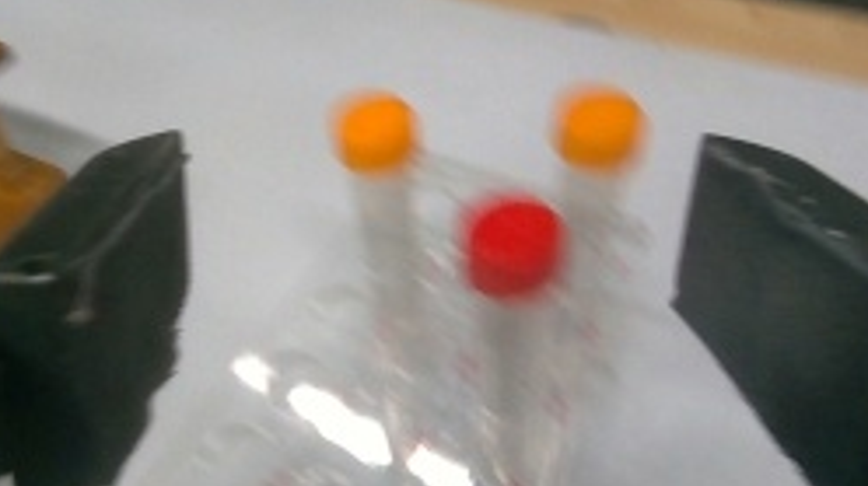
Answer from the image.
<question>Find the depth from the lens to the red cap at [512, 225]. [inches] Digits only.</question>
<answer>6.0</answer>
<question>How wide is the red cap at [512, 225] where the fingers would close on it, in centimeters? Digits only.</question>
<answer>1.8</answer>
